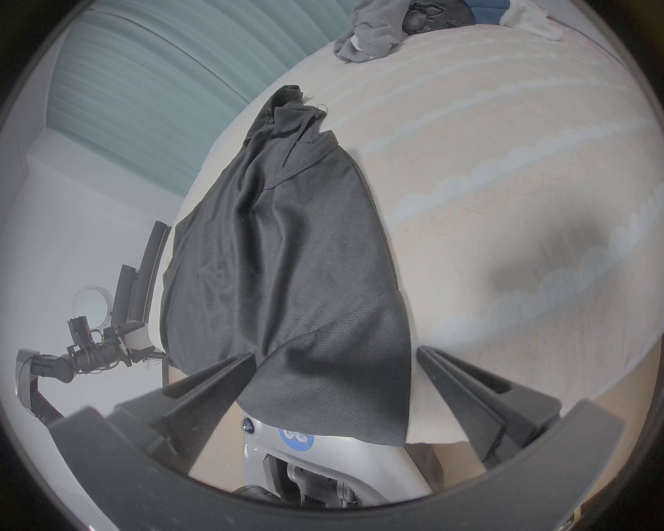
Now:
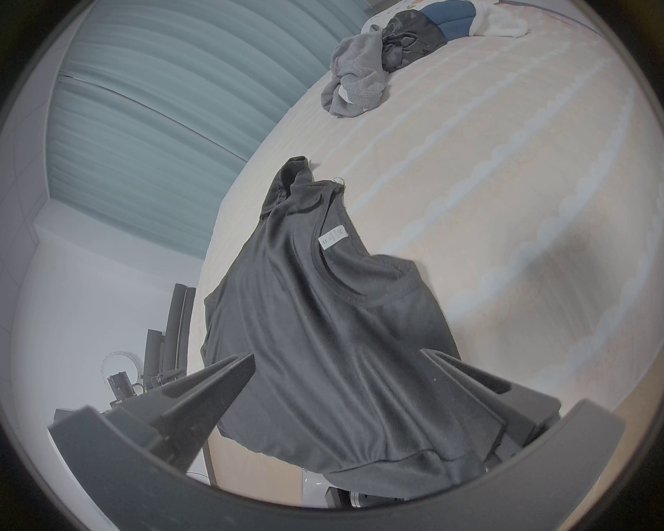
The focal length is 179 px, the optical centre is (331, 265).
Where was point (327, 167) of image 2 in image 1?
[318, 99]
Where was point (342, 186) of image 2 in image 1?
[324, 113]
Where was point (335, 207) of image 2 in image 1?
[310, 132]
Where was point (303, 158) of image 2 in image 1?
[297, 87]
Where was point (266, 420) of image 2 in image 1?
[200, 337]
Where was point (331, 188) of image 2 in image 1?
[311, 114]
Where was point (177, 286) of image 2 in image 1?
[157, 223]
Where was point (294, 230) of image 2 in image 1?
[270, 151]
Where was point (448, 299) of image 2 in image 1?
[395, 203]
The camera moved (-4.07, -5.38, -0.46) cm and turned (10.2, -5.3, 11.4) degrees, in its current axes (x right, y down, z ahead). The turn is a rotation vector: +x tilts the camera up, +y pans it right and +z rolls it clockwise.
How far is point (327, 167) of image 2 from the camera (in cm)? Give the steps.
Same point in image 1: (318, 99)
Lens distortion: too large to triangulate
Estimated depth ~ 28.1 cm
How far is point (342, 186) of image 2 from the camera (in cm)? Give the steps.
Same point in image 1: (324, 113)
Lens distortion: too large to triangulate
Estimated depth ~ 23.5 cm
